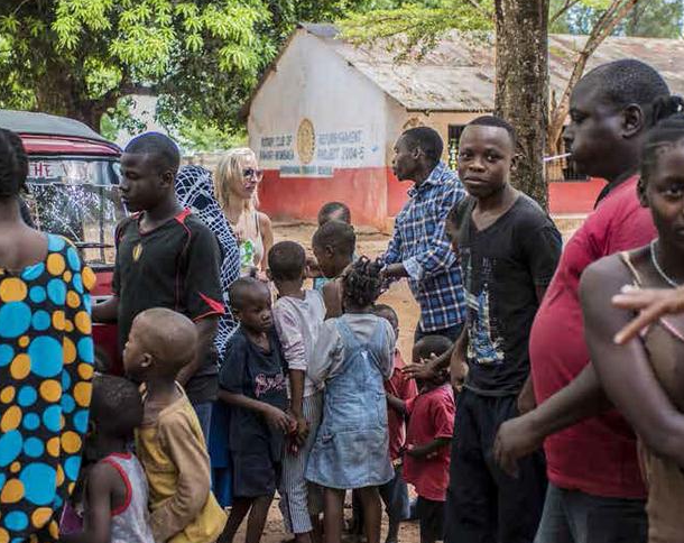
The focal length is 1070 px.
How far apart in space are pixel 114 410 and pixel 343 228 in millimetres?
2218

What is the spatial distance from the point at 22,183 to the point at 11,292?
326mm

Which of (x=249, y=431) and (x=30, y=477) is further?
(x=249, y=431)

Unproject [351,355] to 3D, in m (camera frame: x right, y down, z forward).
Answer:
(0.04, 0.37, 4.80)

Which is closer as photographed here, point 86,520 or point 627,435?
point 627,435

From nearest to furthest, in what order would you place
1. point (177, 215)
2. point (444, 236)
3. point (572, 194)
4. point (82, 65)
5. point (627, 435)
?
point (627, 435)
point (177, 215)
point (444, 236)
point (82, 65)
point (572, 194)

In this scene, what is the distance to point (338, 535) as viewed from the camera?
4799 millimetres

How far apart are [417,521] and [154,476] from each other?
2678mm

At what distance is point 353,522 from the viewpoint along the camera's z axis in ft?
17.6

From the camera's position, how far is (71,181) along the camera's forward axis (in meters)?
6.44

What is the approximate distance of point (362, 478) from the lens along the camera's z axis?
4.77m

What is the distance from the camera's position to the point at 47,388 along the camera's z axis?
9.63 ft

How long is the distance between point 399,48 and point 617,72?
68.1ft

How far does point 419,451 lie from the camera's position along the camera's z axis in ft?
15.7

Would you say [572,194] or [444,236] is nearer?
[444,236]

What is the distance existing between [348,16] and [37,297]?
18.5 meters

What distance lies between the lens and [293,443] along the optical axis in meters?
4.83

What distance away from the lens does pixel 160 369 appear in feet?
11.2

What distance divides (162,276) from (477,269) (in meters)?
1.21

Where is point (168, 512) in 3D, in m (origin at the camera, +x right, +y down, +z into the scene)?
(-0.55, 0.76, 3.43)

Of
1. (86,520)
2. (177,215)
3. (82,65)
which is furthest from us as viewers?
(82,65)

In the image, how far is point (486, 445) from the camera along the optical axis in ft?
11.9

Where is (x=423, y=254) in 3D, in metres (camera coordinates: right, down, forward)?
(0.38, -0.08, 5.05)
